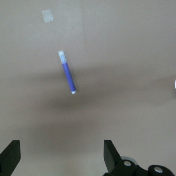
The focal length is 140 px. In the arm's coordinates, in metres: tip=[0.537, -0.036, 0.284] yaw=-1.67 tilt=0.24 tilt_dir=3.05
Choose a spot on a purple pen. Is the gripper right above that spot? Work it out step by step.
Purple pen: pixel (67, 72)
Where the gripper would land: (67, 80)
Offset right in the image ≈ 0.003 m
Offset up in the image ≈ 0.024 m
Image right, in the arm's axes = (cos(yaw), sin(yaw)) = (cos(-1.67), sin(-1.67)) = (-0.099, -0.995)
Image up, in the arm's axes = (-sin(yaw), cos(yaw)) = (0.995, -0.099)
Move = offset right * image right + offset up * image up = 0.003 * (-0.099, -0.995) + 0.024 * (0.995, -0.099) = (0.024, -0.005) m
New position = tip + move = (0.537, -0.036) + (0.024, -0.005) = (0.561, -0.041) m
Distance to move = sqrt(0.024^2 + (-0.005)^2) = 0.025 m
Lined up (within 0.02 m)? 0.025 >= 0.02, so no
